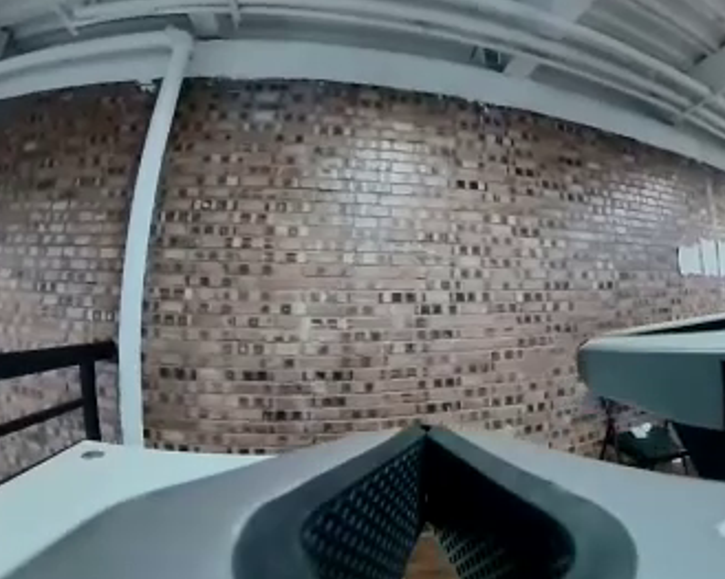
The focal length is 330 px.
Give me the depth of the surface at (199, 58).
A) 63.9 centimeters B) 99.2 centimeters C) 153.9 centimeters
C
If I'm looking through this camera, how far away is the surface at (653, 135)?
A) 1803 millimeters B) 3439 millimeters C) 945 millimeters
A
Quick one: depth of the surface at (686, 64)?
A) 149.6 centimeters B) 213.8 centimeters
A
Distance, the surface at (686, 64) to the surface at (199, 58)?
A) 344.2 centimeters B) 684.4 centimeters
A
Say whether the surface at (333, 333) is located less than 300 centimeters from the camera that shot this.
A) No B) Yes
B
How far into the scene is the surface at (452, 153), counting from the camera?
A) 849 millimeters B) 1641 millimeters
B
